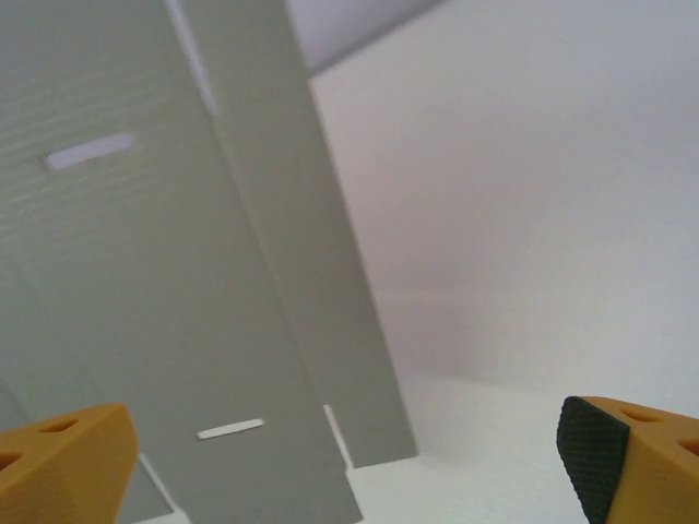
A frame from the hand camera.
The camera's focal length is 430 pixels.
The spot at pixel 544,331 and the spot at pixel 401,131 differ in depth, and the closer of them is the spot at pixel 544,331.
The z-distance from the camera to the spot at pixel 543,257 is 279 mm.
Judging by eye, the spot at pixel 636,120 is 265 mm from the camera.
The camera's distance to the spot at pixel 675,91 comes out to 254 mm.
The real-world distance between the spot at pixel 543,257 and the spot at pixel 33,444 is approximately 276 mm.
